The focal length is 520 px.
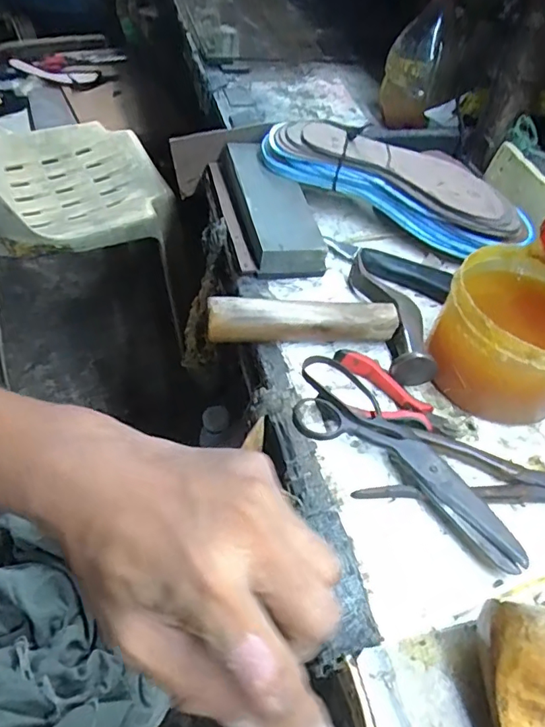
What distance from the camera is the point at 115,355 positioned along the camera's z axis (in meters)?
1.42

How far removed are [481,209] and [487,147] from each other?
148 millimetres

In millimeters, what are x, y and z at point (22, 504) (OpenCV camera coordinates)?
(-109, 61, 224)

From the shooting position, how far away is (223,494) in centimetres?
21.2

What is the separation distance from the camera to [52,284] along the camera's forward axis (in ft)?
4.78

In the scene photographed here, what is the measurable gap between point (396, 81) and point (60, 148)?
81.0cm

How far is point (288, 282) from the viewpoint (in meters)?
0.47

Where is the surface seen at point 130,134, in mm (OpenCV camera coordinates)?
(-324, -523, 1174)

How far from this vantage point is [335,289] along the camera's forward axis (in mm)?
478

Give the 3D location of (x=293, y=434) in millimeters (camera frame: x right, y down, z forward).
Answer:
(15, 50, 365)

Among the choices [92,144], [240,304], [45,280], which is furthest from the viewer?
[45,280]

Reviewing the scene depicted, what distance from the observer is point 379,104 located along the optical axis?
2.482 feet

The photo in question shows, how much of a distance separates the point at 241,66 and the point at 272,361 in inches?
25.13

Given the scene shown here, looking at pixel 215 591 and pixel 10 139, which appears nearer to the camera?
pixel 215 591

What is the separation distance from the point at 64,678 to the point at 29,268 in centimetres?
133.5

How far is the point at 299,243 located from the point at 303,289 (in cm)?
4.2

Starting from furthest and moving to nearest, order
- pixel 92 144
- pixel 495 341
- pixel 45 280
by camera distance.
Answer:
pixel 45 280, pixel 92 144, pixel 495 341

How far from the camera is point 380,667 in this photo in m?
0.27

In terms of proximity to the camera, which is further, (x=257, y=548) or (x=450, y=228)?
(x=450, y=228)

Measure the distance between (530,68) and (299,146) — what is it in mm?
261

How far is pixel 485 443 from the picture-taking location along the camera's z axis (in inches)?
14.98

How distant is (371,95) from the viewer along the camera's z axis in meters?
0.79

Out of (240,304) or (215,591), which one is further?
(240,304)
